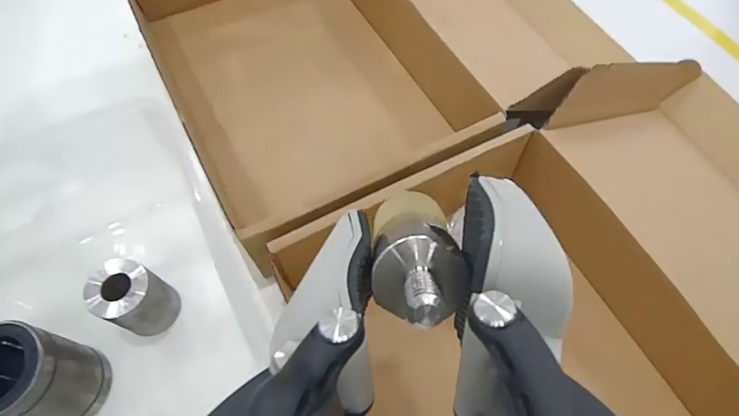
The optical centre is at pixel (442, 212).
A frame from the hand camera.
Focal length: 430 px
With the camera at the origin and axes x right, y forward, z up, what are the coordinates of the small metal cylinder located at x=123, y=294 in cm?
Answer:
(-19.4, 26.2, -5.1)
